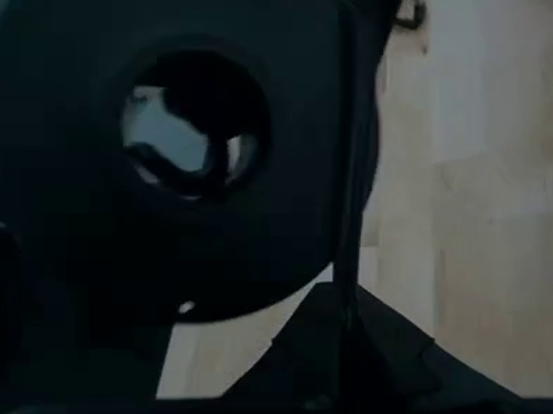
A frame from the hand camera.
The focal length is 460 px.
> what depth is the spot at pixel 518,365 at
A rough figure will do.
26 cm
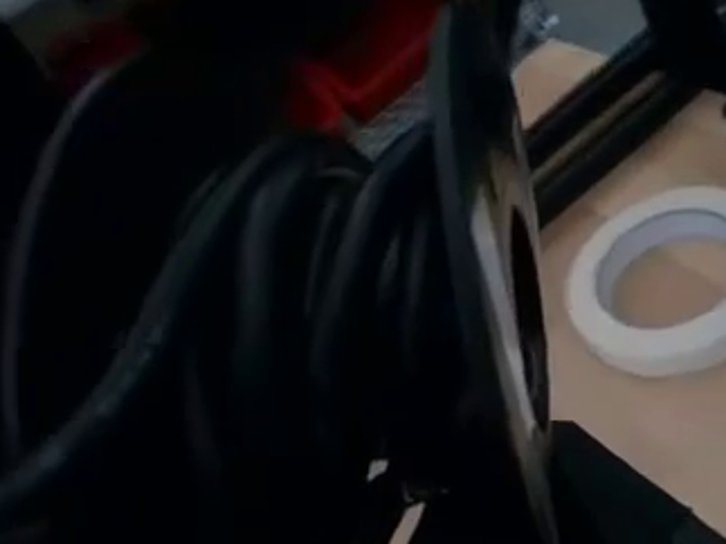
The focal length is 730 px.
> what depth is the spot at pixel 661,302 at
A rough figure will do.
37 cm
